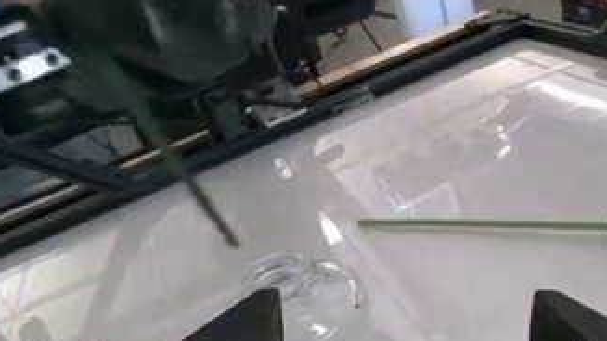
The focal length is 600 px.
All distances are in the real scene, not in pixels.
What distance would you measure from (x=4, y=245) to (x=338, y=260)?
0.422 metres

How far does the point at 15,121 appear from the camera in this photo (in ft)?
0.952

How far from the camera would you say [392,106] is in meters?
0.669

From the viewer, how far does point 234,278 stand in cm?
46.1

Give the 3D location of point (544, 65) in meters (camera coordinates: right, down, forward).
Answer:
(0.256, -0.111, 0.623)

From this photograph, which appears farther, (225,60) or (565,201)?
(565,201)

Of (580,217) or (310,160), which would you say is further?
(310,160)

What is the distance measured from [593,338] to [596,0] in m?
2.909

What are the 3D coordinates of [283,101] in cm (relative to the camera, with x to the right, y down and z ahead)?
(-2.3, -8.3, 73.9)

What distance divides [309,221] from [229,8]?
27.6 centimetres

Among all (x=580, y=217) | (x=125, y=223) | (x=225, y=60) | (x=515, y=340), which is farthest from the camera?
(x=125, y=223)

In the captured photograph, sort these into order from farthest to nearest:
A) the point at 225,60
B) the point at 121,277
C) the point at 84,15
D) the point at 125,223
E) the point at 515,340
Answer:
the point at 125,223
the point at 121,277
the point at 515,340
the point at 225,60
the point at 84,15

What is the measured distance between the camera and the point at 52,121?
0.296m

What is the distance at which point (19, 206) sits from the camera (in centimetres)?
76.1

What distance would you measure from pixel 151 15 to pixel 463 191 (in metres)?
0.307

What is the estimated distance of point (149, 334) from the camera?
1.427 feet

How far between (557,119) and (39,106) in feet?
1.335

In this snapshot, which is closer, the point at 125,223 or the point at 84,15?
the point at 84,15

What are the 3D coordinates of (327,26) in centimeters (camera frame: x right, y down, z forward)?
(1.1, -6.3, 26.8)

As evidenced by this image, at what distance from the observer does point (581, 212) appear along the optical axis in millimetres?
382

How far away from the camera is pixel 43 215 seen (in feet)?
2.277

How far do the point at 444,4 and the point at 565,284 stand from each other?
3111mm

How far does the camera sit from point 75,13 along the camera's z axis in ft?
0.666
